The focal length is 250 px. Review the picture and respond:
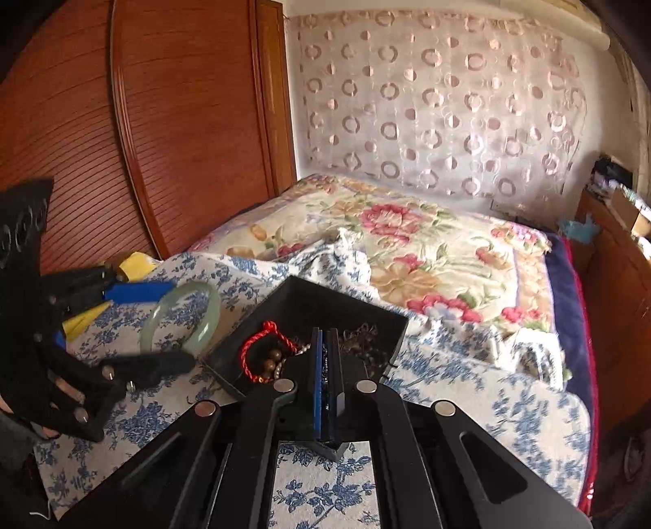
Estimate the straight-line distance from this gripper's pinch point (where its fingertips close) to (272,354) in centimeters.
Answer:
12.2

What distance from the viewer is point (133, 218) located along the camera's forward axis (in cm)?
71.1

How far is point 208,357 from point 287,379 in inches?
5.17

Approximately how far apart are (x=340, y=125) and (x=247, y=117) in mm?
1050

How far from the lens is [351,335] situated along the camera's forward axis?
23.5cm

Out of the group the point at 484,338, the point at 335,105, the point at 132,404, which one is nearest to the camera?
the point at 132,404

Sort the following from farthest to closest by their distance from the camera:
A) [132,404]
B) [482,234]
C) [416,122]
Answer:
[416,122] → [482,234] → [132,404]

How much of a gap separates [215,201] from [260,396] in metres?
1.116

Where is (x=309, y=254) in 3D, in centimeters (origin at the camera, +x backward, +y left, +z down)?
(-68.7, 4.1, -5.6)

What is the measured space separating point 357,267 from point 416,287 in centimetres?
18.3

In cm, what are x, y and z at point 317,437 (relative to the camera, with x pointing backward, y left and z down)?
(-6.7, 0.2, 5.2)

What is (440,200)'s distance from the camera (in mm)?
1760

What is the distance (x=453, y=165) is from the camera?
1544mm

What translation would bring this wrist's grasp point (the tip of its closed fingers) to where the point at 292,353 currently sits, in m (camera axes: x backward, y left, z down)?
(-0.101, 0.031, 0.038)

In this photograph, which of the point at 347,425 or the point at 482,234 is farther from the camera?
the point at 482,234

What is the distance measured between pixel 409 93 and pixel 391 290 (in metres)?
1.560

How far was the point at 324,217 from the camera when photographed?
1.067 metres

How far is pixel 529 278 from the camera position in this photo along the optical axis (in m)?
0.687

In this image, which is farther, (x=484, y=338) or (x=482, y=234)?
(x=482, y=234)

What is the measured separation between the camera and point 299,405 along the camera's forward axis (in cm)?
7.4

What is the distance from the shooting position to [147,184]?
694mm

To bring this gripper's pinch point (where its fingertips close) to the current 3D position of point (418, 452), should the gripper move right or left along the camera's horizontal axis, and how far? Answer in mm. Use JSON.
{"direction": "right", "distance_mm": 24}

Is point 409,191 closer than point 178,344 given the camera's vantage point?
No

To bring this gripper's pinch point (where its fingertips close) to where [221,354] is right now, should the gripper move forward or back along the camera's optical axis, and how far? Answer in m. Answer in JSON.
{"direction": "forward", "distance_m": 0.065}

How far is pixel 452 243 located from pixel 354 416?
954 millimetres

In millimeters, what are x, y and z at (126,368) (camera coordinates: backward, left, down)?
(-86, 94, 45)

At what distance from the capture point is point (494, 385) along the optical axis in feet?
0.616
